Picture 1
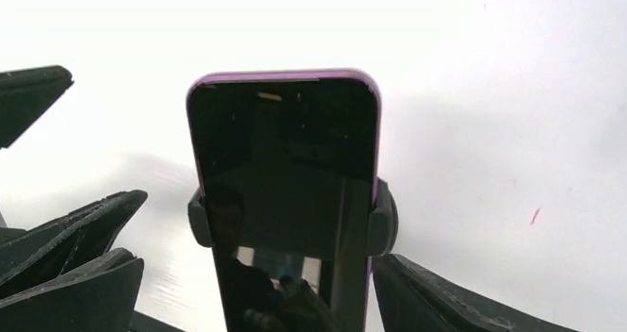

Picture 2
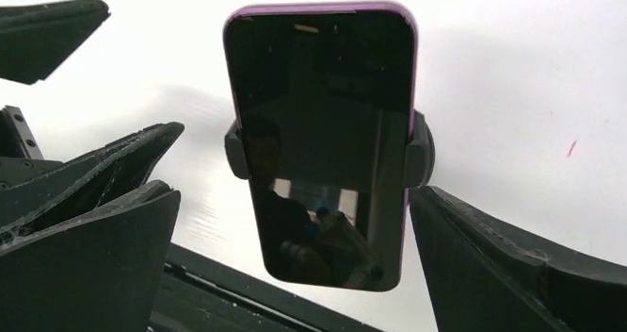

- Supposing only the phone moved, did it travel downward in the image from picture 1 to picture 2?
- No.
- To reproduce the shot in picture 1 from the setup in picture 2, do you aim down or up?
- Up.
